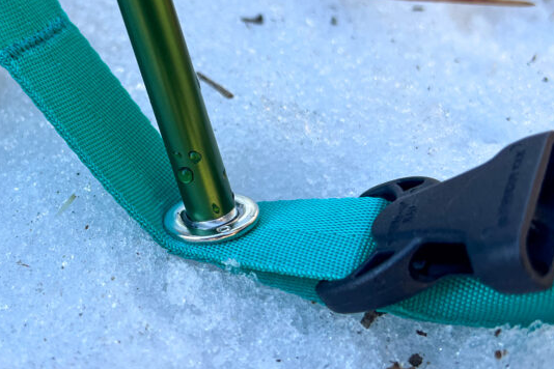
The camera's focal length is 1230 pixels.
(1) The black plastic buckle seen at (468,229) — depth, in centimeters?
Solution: ~21.8 cm
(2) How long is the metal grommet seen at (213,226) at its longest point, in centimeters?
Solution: ~1.9 cm
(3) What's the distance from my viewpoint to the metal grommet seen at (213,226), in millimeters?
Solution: ~254 mm
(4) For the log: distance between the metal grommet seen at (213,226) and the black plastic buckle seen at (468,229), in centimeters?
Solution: ~5.7 cm
